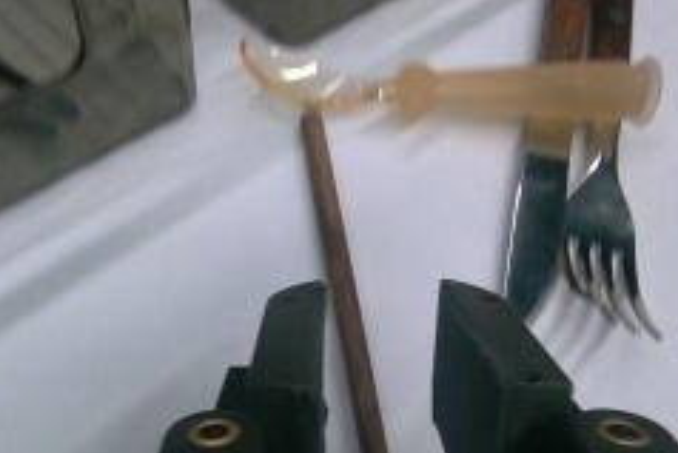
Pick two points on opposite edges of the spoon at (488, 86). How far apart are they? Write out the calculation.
Real size: about 12.6 cm
Endpoints: (253, 74), (657, 96)
Size in pixels = sqrt((657 - 253)^2 + (96 - 74)^2) = 405 px
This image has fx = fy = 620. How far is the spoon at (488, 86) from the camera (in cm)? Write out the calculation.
Depth = focal length * real size / size in pixels = 620 * 12.6 / 405 = 19.3 cm
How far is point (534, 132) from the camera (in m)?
0.195
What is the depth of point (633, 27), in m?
0.238
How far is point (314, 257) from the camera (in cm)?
17.0
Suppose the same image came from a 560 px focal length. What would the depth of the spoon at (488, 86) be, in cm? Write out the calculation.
Depth = focal length * real size / size in pixels = 560 * 12.6 / 405 = 17.4 cm
